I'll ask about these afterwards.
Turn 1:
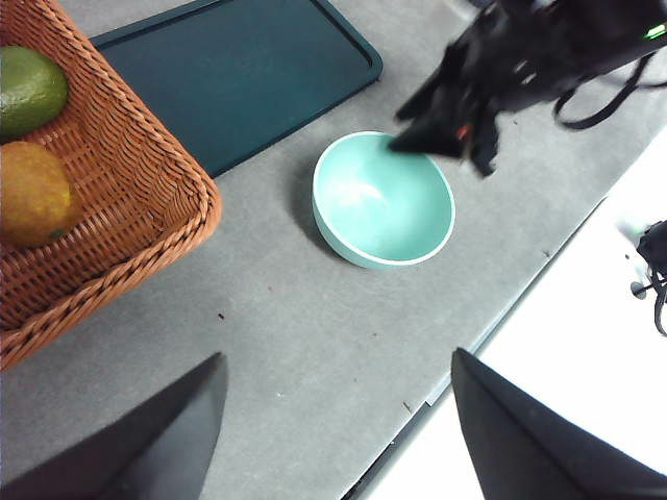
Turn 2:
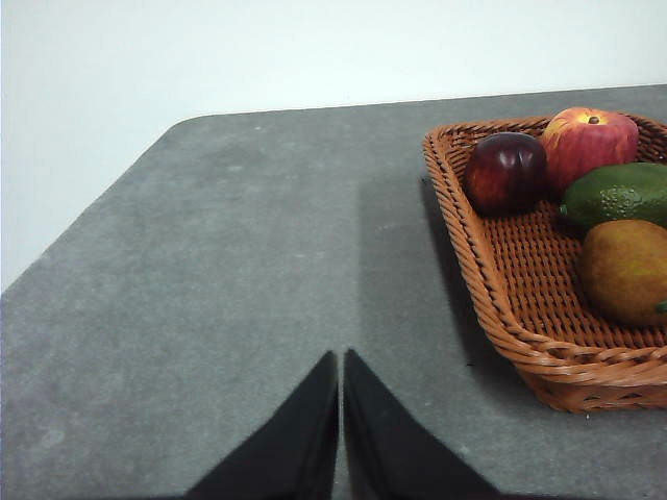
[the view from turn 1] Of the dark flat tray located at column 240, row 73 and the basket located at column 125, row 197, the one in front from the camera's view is the basket.
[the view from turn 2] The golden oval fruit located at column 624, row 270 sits 254 millimeters from the camera.
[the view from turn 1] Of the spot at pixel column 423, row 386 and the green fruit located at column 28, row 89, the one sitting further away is the spot at pixel column 423, row 386.
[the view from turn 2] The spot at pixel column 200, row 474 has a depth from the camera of 226 millimeters.
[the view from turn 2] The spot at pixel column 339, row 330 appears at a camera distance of 302 millimeters.
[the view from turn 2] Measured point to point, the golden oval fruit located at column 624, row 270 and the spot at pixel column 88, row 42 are 714 millimeters apart.
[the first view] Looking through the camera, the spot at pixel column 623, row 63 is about 288 millimeters away.
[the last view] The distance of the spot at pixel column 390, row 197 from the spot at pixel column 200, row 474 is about 298 millimeters.
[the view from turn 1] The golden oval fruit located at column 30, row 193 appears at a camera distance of 294 millimeters.
